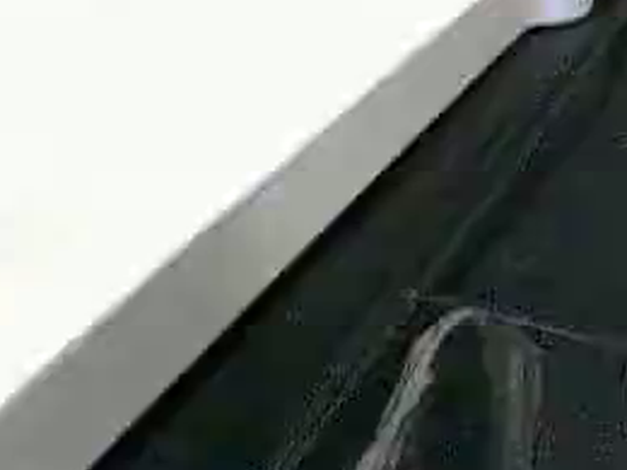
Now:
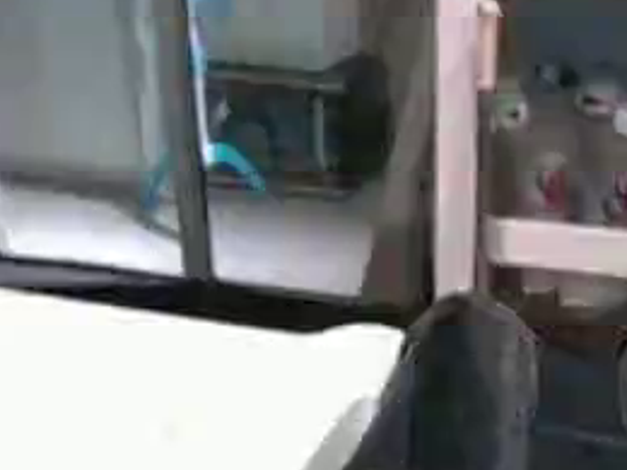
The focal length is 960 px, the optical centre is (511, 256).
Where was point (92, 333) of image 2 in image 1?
out of view
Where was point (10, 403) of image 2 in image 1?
out of view
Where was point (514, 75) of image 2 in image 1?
out of view
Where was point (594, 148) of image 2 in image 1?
out of view
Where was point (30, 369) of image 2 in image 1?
out of view
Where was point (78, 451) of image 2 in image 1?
out of view
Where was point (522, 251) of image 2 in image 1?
out of view
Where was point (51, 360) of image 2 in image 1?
out of view
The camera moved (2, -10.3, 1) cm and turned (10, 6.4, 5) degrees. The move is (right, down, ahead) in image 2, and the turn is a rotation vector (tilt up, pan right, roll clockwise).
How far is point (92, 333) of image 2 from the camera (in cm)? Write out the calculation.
Match in image 1: out of view, so can't triangulate
Estimated depth ≈ 41.2 cm
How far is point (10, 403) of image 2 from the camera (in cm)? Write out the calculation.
Match in image 1: out of view, so can't triangulate
Estimated depth ≈ 37.0 cm
